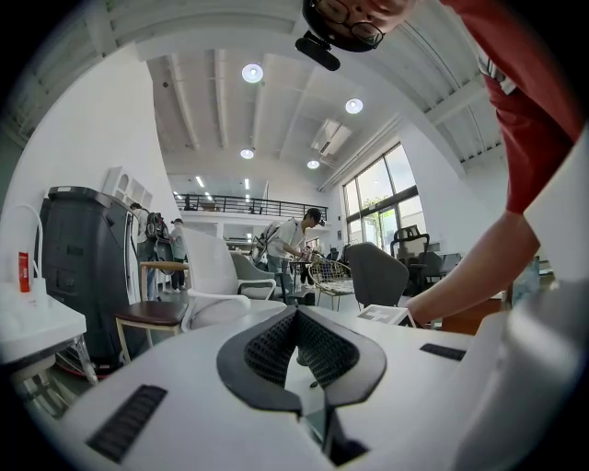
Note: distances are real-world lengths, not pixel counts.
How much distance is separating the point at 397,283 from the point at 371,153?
489.0 cm

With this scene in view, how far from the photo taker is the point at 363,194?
16.405 feet

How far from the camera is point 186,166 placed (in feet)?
15.902

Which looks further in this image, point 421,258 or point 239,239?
point 239,239

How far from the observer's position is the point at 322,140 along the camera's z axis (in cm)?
414.3

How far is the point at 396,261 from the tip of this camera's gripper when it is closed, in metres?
0.645

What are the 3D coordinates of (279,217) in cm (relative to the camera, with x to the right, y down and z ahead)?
(-63.5, -89.6, 594.2)

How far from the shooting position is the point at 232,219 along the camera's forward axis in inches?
213.50

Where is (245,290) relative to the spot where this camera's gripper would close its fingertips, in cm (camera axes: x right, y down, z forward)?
(-39.9, 36.6, 93.2)

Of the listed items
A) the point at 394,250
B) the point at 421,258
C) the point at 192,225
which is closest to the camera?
the point at 421,258

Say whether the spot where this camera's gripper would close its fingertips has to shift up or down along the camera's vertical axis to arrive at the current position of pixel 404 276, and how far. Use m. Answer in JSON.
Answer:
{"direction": "down", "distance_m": 0.126}

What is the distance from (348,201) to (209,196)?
616.1 cm

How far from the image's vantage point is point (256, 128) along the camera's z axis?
4353 millimetres

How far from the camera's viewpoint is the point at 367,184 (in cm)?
472.3

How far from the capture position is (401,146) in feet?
10.225

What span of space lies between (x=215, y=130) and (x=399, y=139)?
6.628 metres

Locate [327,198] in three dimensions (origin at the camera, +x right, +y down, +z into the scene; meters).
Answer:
(1.658, -1.999, 6.671)

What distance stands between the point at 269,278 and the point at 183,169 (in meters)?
6.911

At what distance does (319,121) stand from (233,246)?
5.910 m

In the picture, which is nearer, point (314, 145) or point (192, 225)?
point (314, 145)

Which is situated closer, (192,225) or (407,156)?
(407,156)

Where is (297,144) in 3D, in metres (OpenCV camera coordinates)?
(0.158, -3.929, 5.183)

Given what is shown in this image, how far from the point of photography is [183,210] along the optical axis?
195.87 inches

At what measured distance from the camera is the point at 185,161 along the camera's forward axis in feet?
15.790

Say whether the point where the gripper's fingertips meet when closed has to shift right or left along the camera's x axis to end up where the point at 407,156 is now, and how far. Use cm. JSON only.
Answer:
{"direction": "right", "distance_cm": 300.3}

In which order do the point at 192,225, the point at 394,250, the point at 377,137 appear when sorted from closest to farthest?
the point at 394,250, the point at 377,137, the point at 192,225

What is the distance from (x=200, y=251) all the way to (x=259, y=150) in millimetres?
6400
